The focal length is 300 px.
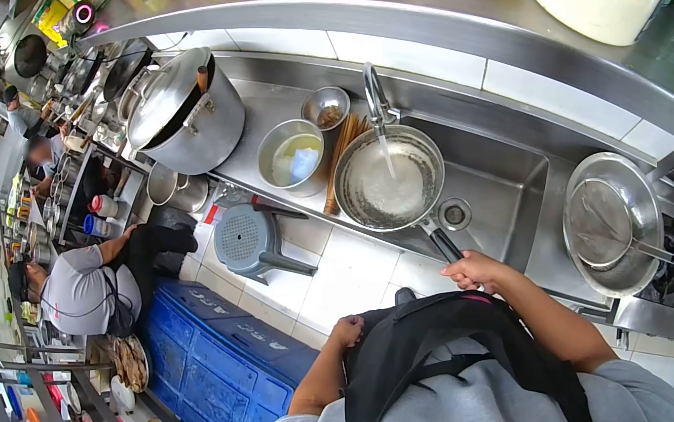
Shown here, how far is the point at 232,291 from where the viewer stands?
5.762 feet

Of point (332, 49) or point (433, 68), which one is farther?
point (332, 49)

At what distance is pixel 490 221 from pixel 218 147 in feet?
3.023

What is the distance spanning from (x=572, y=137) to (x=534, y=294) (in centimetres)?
43.6

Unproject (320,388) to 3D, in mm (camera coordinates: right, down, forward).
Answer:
(-38, 328, 493)

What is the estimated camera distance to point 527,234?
0.843m

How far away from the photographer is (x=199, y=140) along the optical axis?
80.1 cm

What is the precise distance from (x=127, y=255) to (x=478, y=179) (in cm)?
164.5

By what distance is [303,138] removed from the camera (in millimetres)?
886

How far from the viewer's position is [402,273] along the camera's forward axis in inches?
59.25

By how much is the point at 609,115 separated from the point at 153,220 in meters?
2.540

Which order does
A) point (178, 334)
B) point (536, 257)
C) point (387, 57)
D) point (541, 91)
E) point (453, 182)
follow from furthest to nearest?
point (178, 334)
point (453, 182)
point (387, 57)
point (536, 257)
point (541, 91)

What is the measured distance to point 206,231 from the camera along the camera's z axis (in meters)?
1.897

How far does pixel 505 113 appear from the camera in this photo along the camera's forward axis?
2.141 feet

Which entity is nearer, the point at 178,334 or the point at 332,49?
the point at 332,49

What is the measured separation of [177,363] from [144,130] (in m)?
1.079

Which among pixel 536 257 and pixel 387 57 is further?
pixel 387 57

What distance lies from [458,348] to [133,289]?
53.87 inches

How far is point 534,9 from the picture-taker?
0.152m

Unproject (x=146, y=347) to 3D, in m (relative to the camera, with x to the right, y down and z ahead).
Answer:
(-0.966, 0.683, 1.186)

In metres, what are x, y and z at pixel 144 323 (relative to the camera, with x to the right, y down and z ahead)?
(-0.974, 0.568, 1.224)

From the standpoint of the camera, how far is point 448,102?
0.733 m

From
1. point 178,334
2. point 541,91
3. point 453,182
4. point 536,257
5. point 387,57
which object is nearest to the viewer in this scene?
point 541,91
